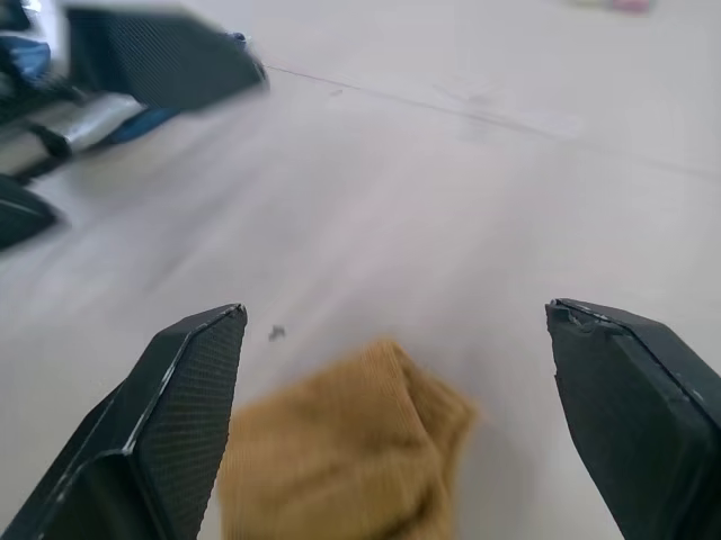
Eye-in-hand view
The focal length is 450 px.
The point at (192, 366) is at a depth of 7.2cm.
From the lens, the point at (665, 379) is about 6.3cm away.
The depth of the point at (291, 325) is 21.0cm.
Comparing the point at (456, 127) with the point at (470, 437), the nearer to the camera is the point at (470, 437).
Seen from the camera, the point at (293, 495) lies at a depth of 14.9cm.
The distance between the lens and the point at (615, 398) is 7.1cm.
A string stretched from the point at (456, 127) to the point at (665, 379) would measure 26.9cm.
